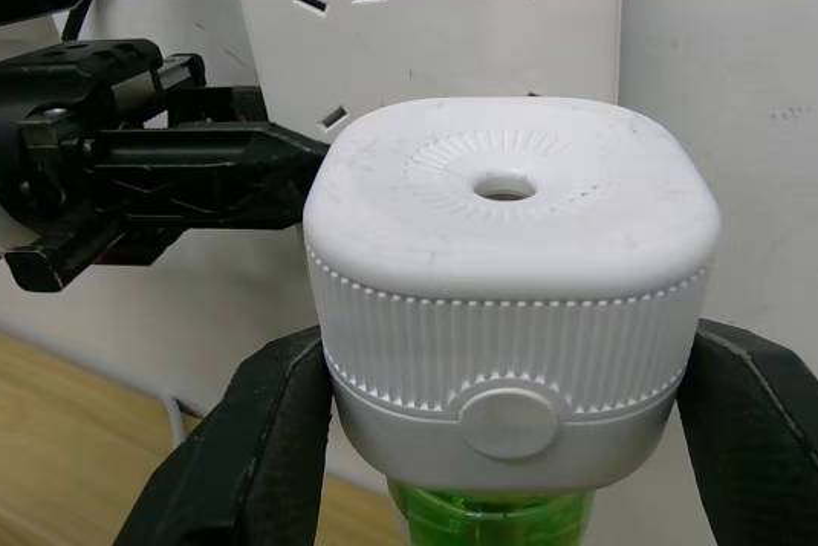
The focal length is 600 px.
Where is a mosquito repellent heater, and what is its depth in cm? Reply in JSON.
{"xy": [506, 268], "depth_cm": 7.0}
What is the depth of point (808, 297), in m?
0.19
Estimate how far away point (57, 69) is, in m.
0.15
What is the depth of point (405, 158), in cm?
9.2
